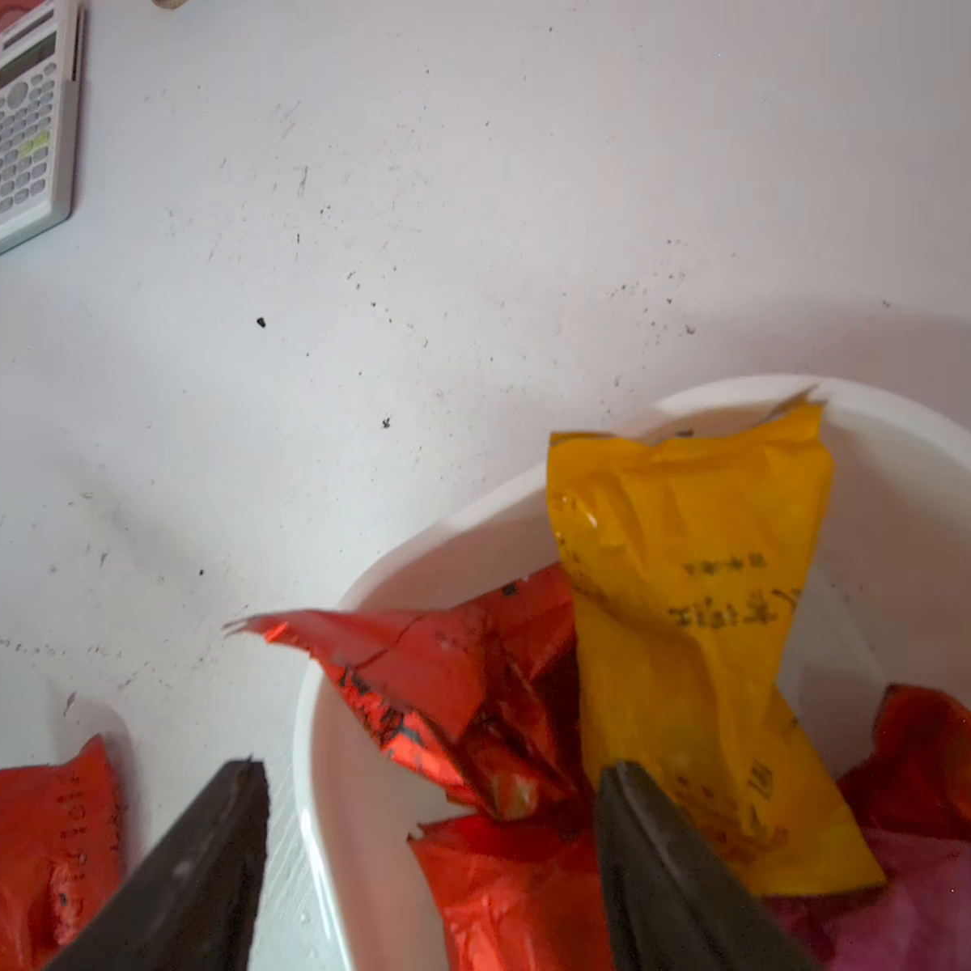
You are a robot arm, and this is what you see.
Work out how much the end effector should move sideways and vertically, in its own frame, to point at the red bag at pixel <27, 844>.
15.6 centimetres left / 11.3 centimetres down

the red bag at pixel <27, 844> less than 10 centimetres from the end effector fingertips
no

